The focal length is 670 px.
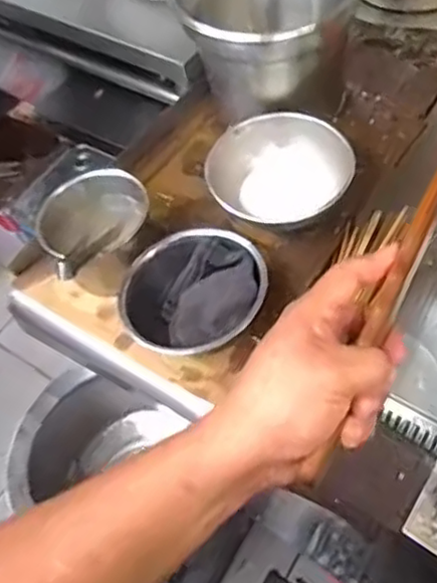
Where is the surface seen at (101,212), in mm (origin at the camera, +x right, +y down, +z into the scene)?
(-133, -94, 793)

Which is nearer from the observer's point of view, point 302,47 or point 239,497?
point 239,497

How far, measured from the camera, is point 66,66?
5.491ft

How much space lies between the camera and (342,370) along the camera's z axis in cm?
35.6

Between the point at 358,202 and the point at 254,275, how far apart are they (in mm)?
171

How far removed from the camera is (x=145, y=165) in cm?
90.0

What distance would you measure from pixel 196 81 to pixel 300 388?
64.5 centimetres

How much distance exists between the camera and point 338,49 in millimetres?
783

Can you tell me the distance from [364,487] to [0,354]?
49.67 inches

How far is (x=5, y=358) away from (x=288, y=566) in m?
0.828

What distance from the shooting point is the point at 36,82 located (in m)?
1.713

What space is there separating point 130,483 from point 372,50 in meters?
0.752

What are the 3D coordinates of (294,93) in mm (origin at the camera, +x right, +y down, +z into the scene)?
(97, -252, 821)

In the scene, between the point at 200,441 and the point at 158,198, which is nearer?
the point at 200,441

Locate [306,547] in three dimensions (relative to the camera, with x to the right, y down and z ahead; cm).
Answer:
(17.8, 48.9, 135.6)

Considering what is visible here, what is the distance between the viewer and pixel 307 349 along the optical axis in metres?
0.357

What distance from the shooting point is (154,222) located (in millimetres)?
845

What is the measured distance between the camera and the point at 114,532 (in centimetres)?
36.7

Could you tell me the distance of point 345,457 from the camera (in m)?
0.643

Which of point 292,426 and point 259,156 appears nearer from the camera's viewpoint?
point 292,426

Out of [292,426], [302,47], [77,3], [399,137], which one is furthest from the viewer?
[77,3]

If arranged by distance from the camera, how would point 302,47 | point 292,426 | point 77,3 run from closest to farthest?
point 292,426, point 302,47, point 77,3

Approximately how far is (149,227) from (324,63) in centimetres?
29.8
